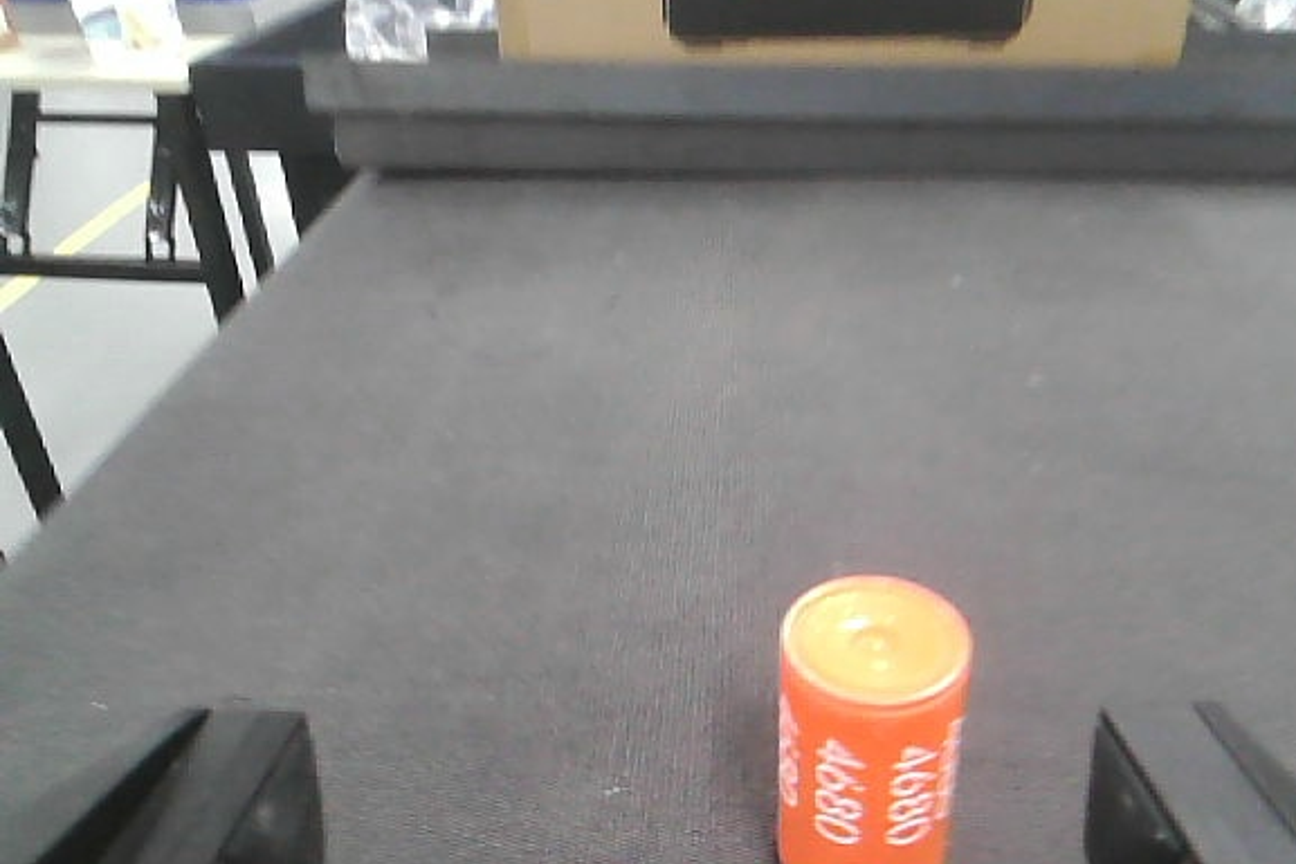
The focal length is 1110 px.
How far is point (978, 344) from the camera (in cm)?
57.1
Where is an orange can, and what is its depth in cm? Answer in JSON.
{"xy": [877, 663], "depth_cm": 27.1}
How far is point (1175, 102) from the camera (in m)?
0.730
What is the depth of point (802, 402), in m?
0.525
